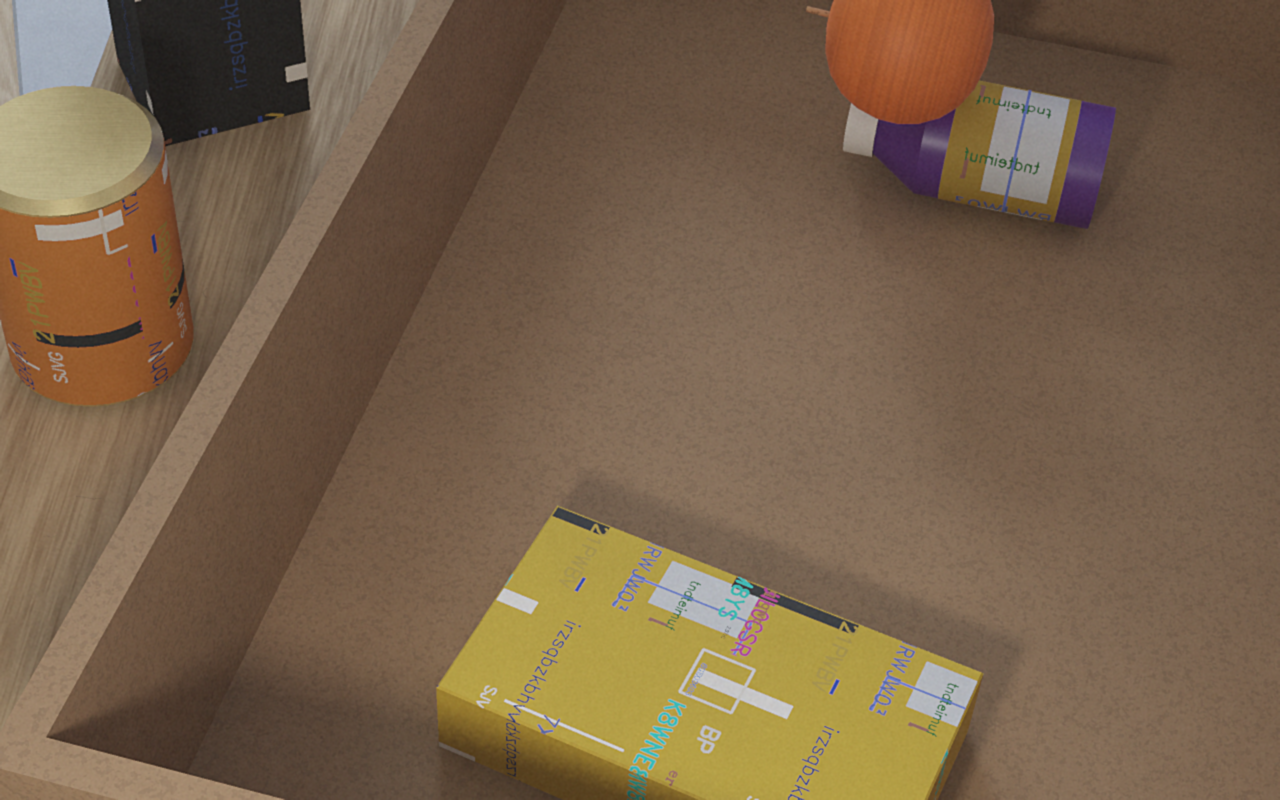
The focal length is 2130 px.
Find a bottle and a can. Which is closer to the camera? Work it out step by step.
Bottle: pixel (998, 152), depth ≈ 91.5 cm
Can: pixel (89, 248), depth ≈ 78.9 cm
Depths: 78.9 < 91.5
Closer: can
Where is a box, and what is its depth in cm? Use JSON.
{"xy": [691, 684], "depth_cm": 72.6}
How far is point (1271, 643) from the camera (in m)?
0.79
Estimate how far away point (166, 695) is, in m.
0.70
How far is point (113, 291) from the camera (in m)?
0.81
